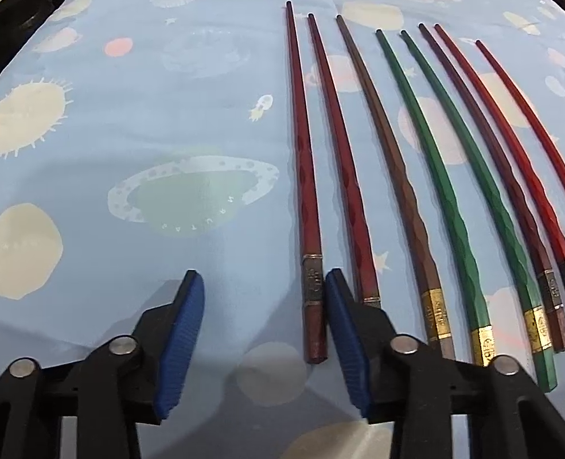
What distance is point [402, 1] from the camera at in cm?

24.8 centimetres.

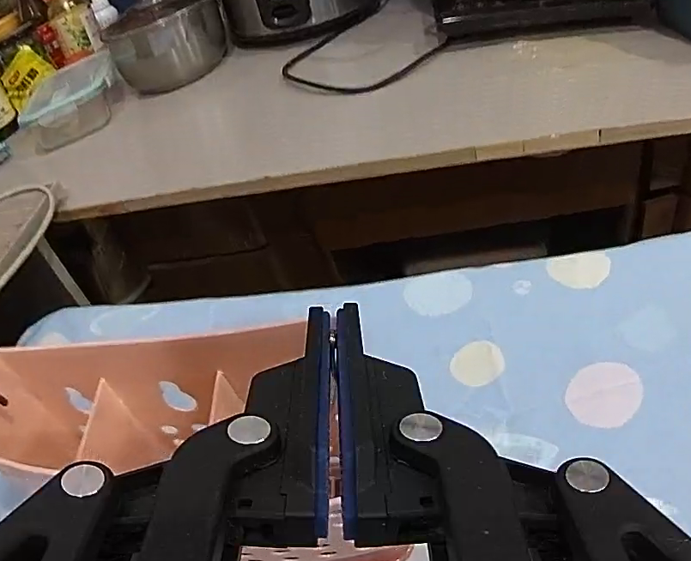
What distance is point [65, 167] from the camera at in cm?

61.2 centimetres.

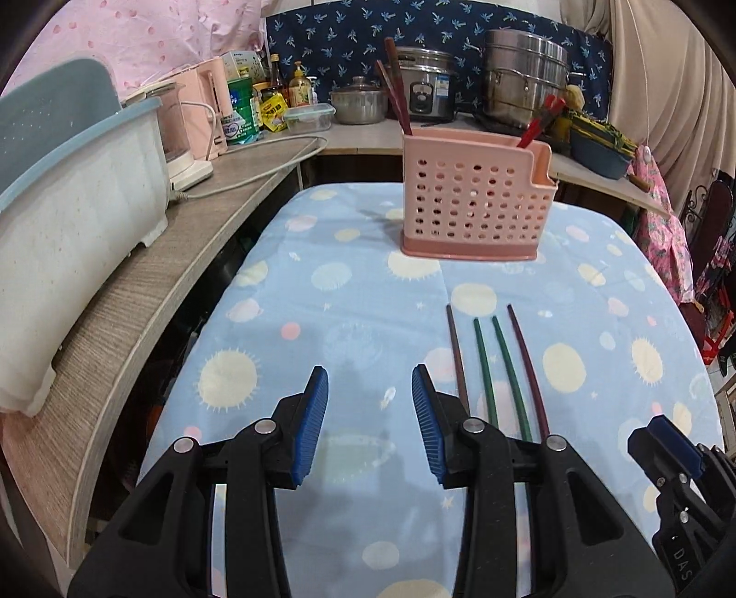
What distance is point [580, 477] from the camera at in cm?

4.7 centimetres.

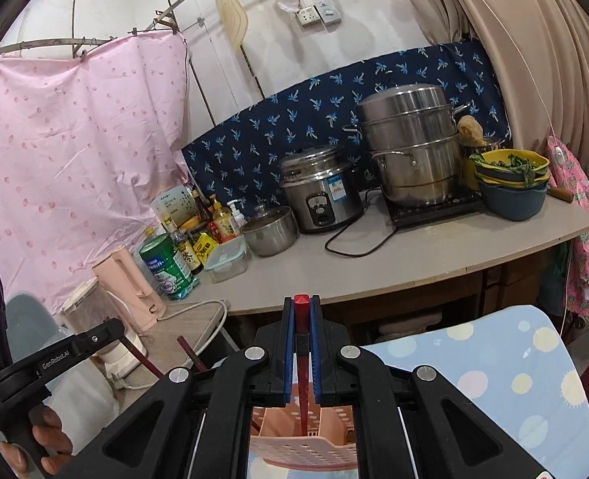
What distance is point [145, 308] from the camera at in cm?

59.0 centimetres.

